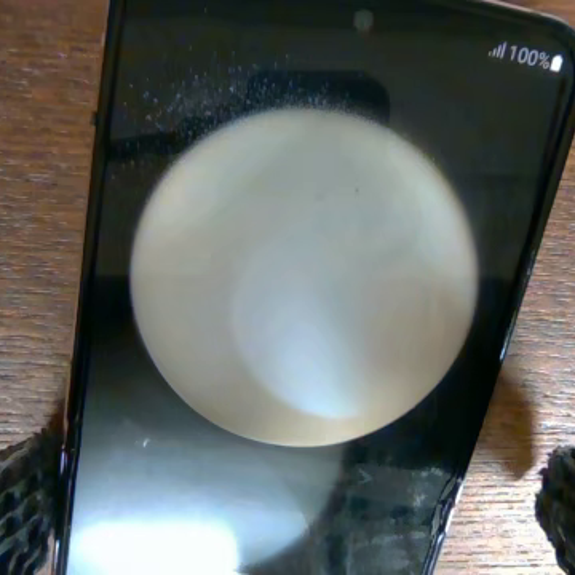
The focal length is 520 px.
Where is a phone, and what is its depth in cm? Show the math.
Pixel: (194, 500)
Opposite edges: (83, 269), (516, 310)
Apparent size = √((516 − 83)² + (310 − 269)²) = 435 px
True size ≈ 7.7 cm
Distance = focal length × true size / apparent size = 520 × 7.7 / 435 = 9.2 cm
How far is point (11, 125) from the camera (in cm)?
8.4
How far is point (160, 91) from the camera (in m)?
0.08
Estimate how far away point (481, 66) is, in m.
0.08
